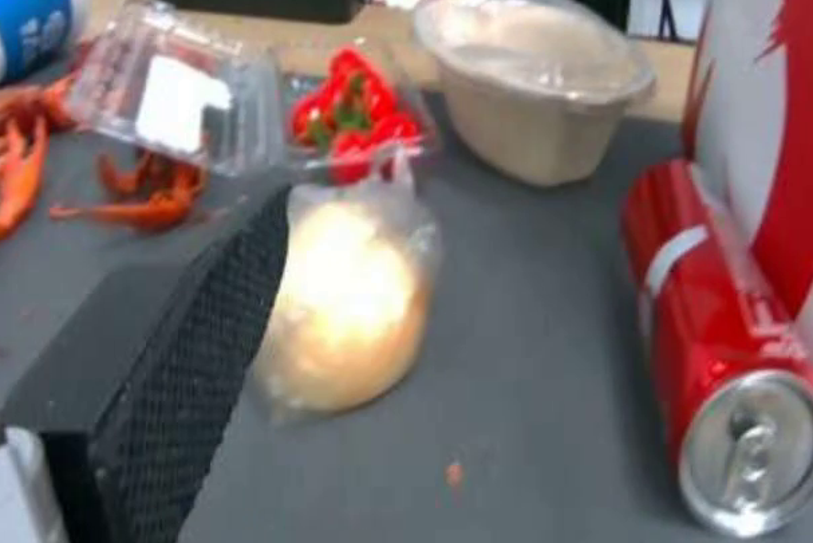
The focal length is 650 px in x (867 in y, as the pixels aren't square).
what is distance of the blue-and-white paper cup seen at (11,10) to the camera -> approximately 49.2 cm
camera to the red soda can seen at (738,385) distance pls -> approximately 22.1 cm
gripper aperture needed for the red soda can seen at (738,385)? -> approximately 5.5 cm
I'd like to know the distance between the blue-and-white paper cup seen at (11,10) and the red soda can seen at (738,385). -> approximately 54.9 cm
